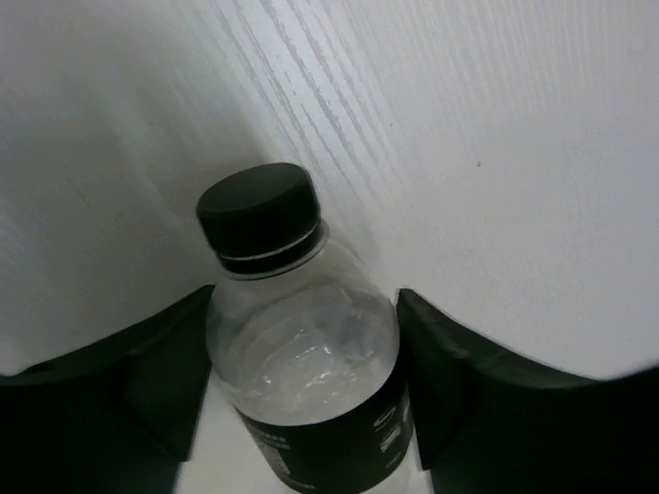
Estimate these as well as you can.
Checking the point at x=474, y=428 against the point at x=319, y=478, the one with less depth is the point at x=474, y=428.
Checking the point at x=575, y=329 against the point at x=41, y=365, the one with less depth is the point at x=41, y=365.
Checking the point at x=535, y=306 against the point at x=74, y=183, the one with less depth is the point at x=74, y=183.
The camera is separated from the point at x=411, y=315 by 0.119 m.
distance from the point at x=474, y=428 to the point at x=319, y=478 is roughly 0.068 m
